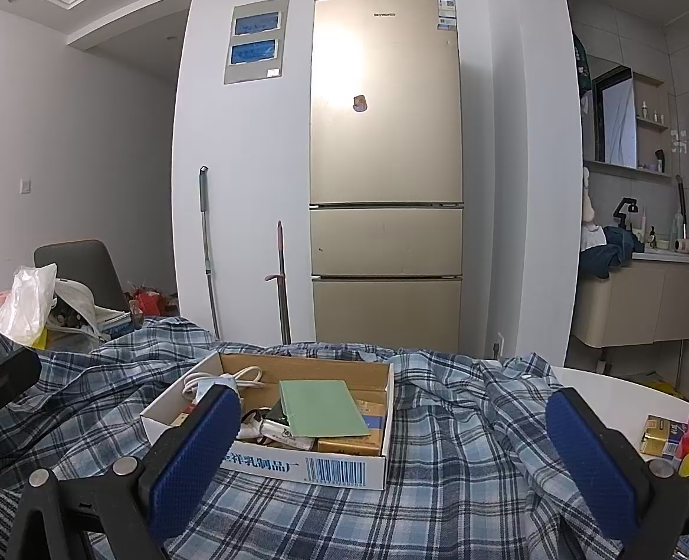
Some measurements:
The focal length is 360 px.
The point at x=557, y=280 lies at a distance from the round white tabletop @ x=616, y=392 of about 970 mm.
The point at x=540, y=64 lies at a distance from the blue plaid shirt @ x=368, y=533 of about 1501 mm.
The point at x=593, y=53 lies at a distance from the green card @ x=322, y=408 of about 2140 mm.
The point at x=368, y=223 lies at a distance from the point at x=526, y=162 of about 635 mm.
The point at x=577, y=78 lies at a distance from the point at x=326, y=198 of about 1111 mm.
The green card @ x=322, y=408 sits 326 mm from the camera.
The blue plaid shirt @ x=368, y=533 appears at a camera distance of 222 mm.
